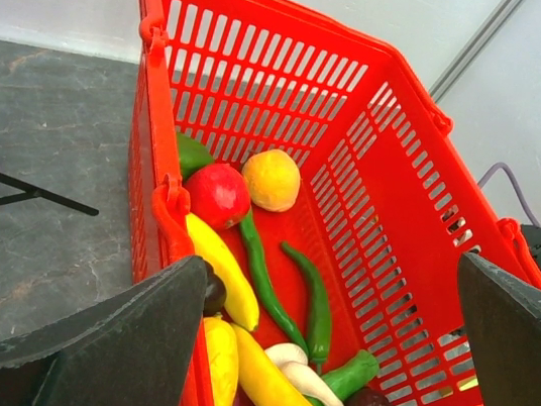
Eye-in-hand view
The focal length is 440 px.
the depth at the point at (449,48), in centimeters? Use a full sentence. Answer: Looking through the camera, the point at (449,48) is about 94.3 centimeters away.
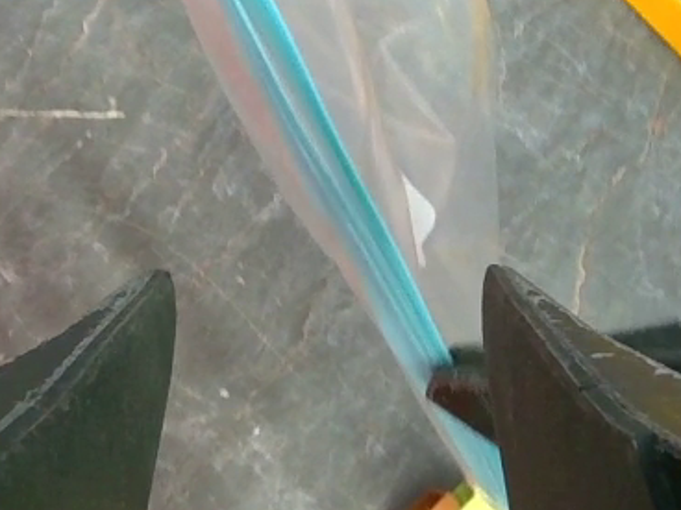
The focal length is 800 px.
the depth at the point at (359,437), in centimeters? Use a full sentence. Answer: Looking through the camera, the point at (359,437) is about 41.1 centimeters away.
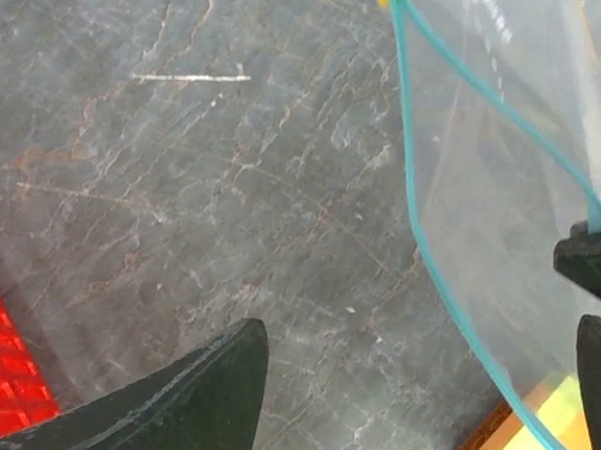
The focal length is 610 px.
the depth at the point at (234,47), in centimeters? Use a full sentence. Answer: Looking through the camera, the point at (234,47) is about 40.4 centimeters away.
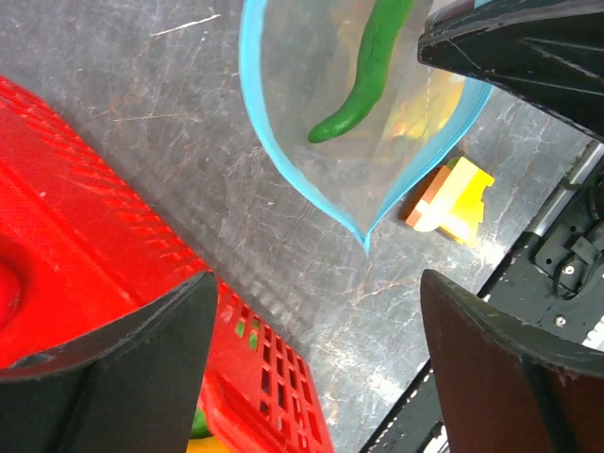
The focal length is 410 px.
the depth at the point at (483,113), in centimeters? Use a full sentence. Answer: Looking through the camera, the point at (483,113) is about 39.3 centimeters away.
